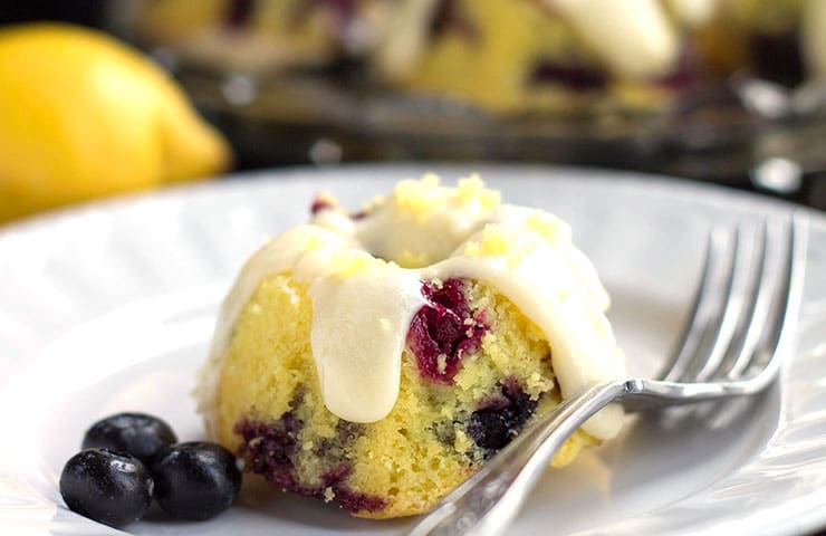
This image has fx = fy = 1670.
Of the mini bundt cake at pixel [404, 346] and the fork tine at pixel [785, 308], the one nearer the lens is the mini bundt cake.
From the viewpoint of this photo, the blueberry at pixel [131, 434] is 271 mm away.
In camera coordinates, the loose blueberry on plate at pixel [106, 486] has a depth of 252 mm.
